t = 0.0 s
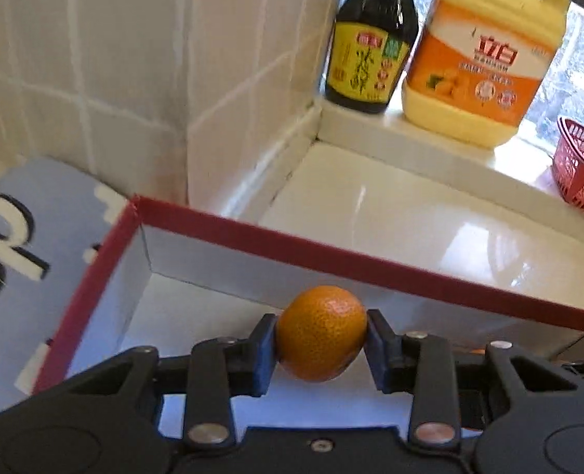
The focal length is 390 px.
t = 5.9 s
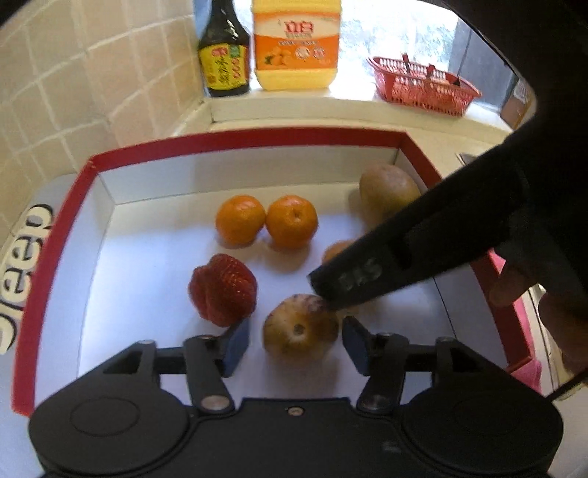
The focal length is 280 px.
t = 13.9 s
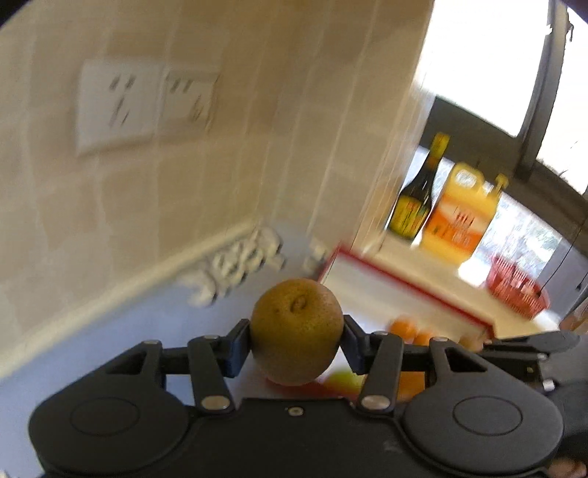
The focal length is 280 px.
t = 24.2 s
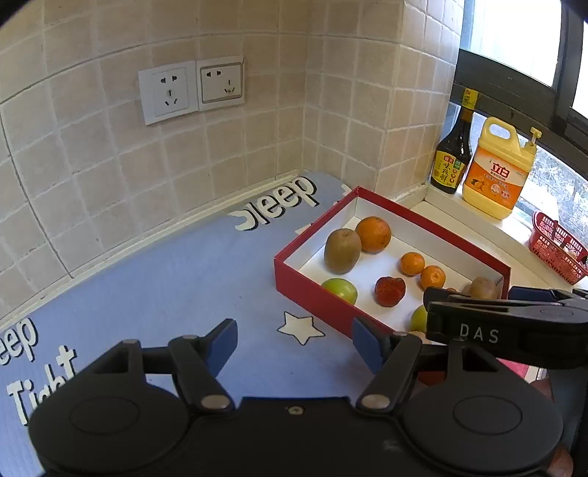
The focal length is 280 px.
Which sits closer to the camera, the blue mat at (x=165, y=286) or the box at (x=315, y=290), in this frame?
The box
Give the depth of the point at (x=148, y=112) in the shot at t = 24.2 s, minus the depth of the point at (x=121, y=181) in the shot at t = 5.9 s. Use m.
0.090 metres
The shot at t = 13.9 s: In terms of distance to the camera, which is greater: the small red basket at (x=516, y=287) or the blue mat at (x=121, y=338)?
The small red basket
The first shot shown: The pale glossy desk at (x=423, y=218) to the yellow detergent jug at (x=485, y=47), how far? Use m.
0.189 metres
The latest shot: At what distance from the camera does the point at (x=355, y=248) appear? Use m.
0.376 metres
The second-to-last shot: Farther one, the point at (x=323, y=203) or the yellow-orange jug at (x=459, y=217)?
The yellow-orange jug at (x=459, y=217)
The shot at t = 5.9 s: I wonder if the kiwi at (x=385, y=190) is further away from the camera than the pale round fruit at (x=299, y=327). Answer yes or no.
Yes
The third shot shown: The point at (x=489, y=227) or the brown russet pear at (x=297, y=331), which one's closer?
The brown russet pear at (x=297, y=331)
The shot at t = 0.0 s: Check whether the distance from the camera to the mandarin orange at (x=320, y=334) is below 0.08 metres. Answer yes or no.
No
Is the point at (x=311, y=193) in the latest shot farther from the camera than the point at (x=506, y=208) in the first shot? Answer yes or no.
Yes
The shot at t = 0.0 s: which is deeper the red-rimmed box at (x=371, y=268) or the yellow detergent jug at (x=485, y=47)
The yellow detergent jug
